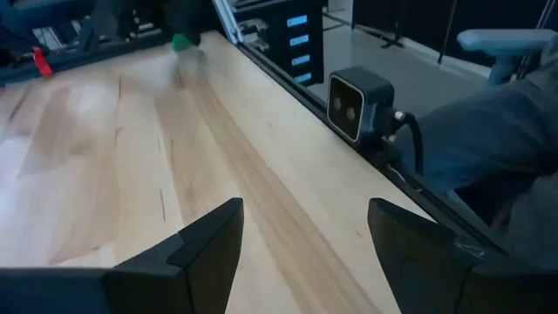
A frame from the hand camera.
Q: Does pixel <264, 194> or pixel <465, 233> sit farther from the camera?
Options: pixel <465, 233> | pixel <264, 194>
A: pixel <264, 194>
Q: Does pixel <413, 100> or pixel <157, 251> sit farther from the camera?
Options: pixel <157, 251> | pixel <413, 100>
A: pixel <413, 100>
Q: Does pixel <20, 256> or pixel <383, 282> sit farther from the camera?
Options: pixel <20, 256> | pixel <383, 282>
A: pixel <20, 256>
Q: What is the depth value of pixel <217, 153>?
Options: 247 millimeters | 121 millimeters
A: 247 millimeters
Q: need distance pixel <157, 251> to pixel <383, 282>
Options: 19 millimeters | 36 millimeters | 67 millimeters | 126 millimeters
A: 126 millimeters
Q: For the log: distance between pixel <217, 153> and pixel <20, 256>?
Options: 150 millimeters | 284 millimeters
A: 150 millimeters
